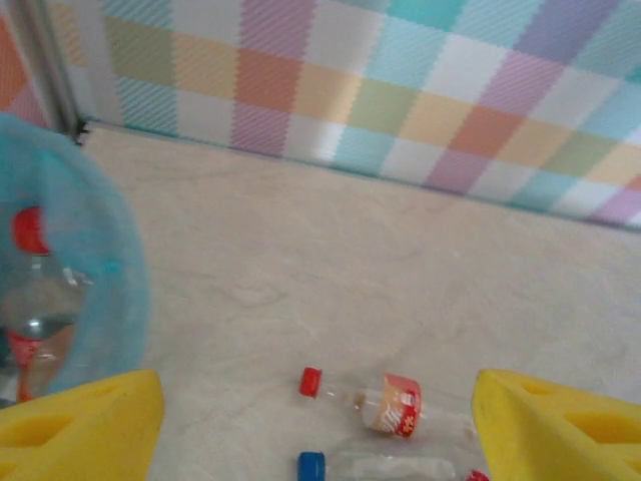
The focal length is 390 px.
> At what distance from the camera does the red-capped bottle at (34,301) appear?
27.1 centimetres
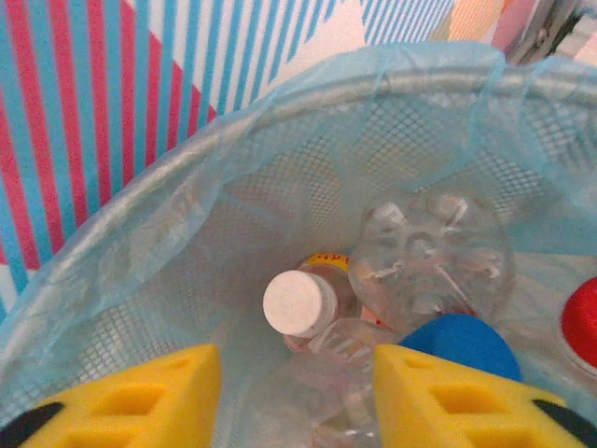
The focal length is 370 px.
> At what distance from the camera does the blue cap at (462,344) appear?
10.5 centimetres
